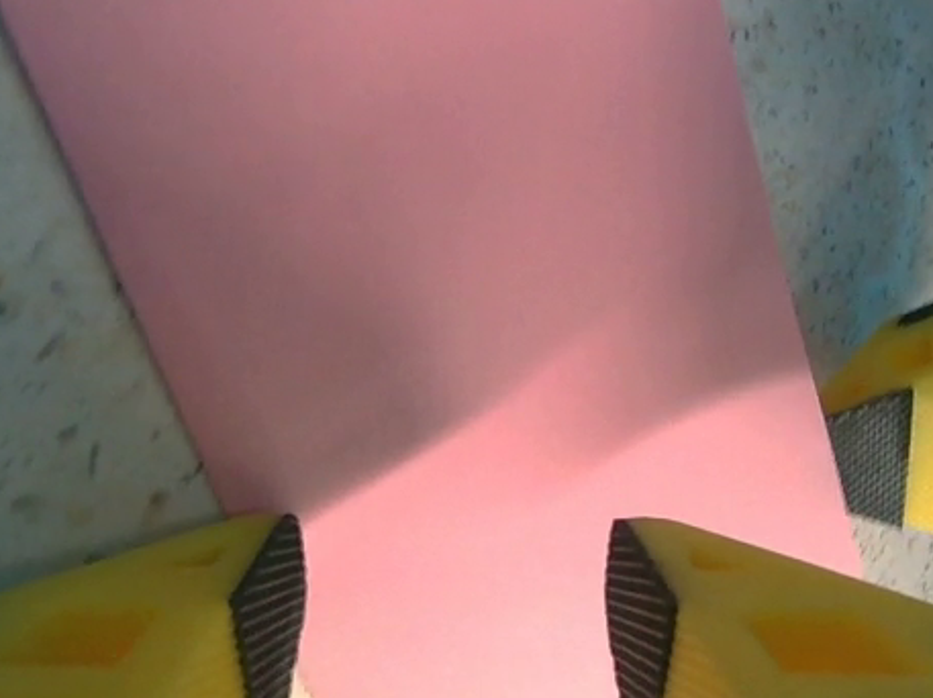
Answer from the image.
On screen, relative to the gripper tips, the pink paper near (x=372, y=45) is higher.
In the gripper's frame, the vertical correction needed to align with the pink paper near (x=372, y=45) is 5.4 cm up.
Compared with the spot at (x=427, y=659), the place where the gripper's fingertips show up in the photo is higher.
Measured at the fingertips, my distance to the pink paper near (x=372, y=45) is 6.0 cm.
